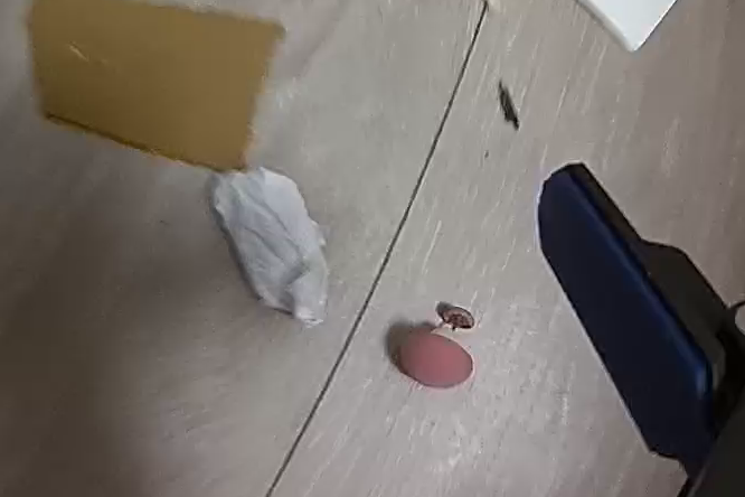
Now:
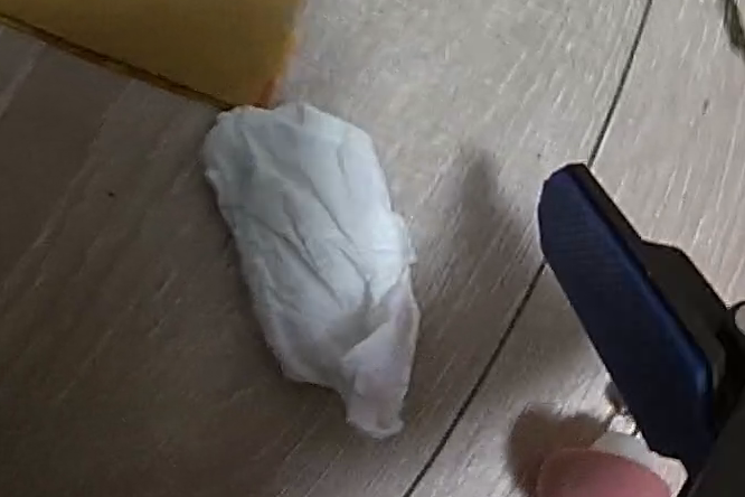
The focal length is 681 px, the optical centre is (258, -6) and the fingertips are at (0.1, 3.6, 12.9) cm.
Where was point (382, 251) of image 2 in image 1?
[306, 239]
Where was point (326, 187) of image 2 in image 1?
[277, 209]
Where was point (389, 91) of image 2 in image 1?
[305, 158]
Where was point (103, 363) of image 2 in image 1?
[164, 311]
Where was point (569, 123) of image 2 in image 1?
[404, 169]
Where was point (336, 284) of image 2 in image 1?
[285, 256]
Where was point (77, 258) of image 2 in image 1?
[145, 256]
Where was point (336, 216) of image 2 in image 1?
[283, 223]
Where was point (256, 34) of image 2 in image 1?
[231, 130]
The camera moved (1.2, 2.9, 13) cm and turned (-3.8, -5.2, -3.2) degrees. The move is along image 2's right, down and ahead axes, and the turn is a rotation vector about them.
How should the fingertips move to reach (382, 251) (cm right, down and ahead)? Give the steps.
Same point in image 1: (306, 239)
Lens distortion: too large to triangulate
Estimated depth ≈ 11.7 cm
Right of the camera ≈ 2.3 cm
Down from the camera ≈ 4.7 cm
From the fingertips = (right, down, depth) - fingertips = (2.3, 4.7, 11.7) - (0.1, 3.6, 12.9) = (2.2, 1.1, -1.2) cm
Between the fingers? maybe
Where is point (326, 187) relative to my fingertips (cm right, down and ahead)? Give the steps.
Same point in image 1: (277, 209)
Lens distortion: too large to triangulate
Estimated depth ≈ 12.0 cm
Right of the camera = (x - centre x) × depth / focal length = (326 - 258) × 12.0 / 681 = 1.2 cm
Down from the camera = (y - centre y) × depth / focal length = (187 - (-6)) × 12.0 / 681 = 3.4 cm
From the fingertips = (right, down, depth) - fingertips = (1.2, 3.4, 12.0) - (0.1, 3.6, 12.9) = (1.1, -0.2, -0.9) cm
Between the fingers? yes
